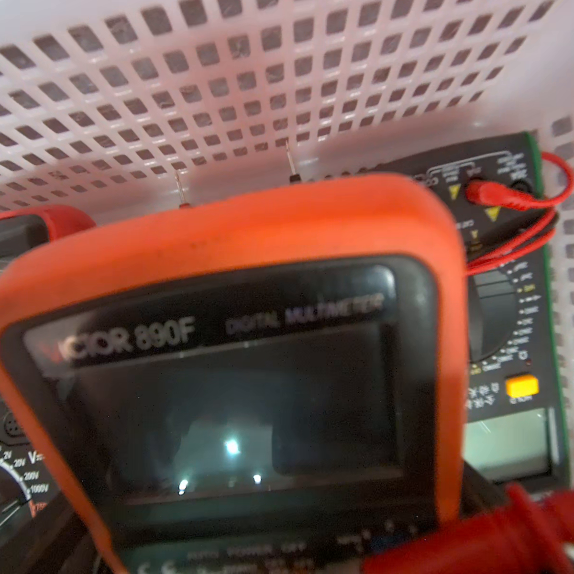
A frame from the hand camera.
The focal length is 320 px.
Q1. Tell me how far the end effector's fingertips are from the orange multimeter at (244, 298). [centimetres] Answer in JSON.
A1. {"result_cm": 6.7}

